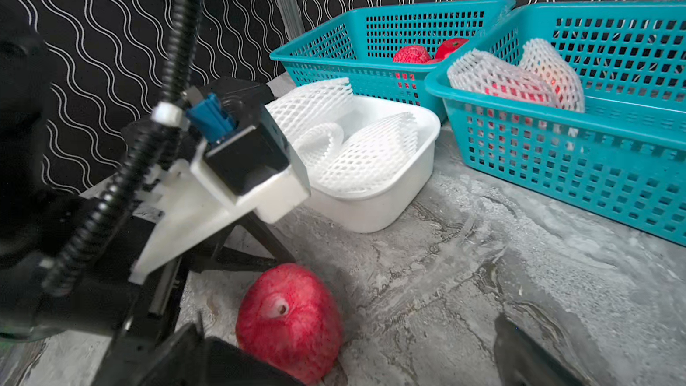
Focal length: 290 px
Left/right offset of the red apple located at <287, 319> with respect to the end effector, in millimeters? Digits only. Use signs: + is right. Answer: -44
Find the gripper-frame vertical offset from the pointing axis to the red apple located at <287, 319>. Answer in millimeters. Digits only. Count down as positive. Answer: 80
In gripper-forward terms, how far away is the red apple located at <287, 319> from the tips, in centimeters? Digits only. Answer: 7.0
